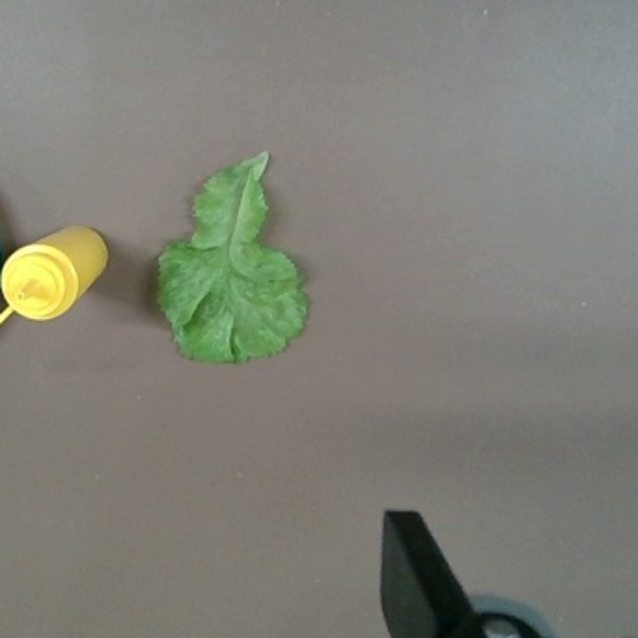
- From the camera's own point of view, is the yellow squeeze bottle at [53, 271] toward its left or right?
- left
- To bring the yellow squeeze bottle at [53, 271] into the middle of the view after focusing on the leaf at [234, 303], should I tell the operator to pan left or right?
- left
